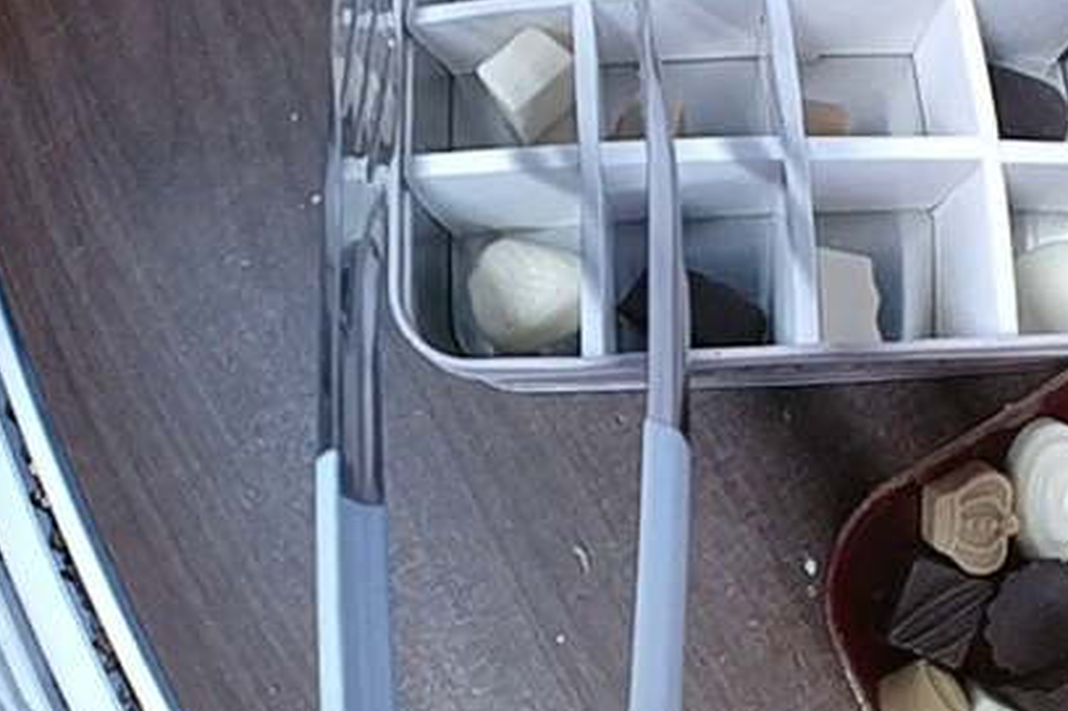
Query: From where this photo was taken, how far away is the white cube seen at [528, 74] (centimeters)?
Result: It's 20.9 centimeters away.
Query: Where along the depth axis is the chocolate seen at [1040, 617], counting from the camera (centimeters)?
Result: Close to 18.1 centimeters.
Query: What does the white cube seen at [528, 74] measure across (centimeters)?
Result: Around 2.2 centimeters across.
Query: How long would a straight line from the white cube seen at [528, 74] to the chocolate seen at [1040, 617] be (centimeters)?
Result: ~18.4 centimeters
